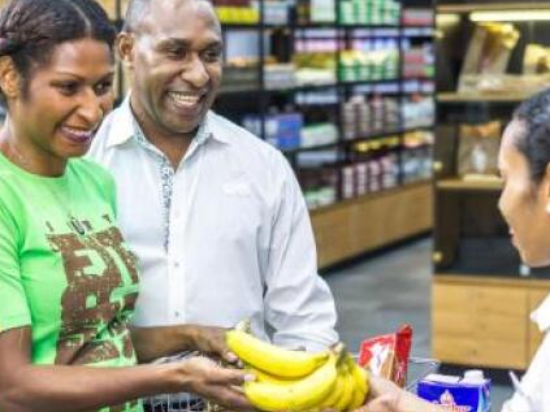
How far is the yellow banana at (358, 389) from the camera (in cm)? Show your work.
Endpoints: (356, 362), (354, 410)
Actual span ≈ 7.3 cm
Apparent span = sqrt((356 - 354)^2 + (410 - 362)^2) = 48 px
Focal length ≈ 1210 px
Distance from the camera = focal length * actual span / apparent span = 1210 * 7.3 / 48 = 184.0 cm
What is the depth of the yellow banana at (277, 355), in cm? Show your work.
Endpoints: (226, 335), (326, 360)
Actual span ≈ 16.0 cm
Apparent span = sqrt((326 - 226)^2 + (360 - 335)^2) = 103 px
Distance from the camera = focal length * actual span / apparent span = 1210 * 16.0 / 103 = 188.0 cm
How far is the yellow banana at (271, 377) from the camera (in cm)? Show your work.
Endpoints: (245, 366), (298, 378)
Actual span ≈ 8.5 cm
Apparent span = sqrt((298 - 245)^2 + (378 - 366)^2) = 54 px
Distance from the camera = focal length * actual span / apparent span = 1210 * 8.5 / 54 = 190.5 cm
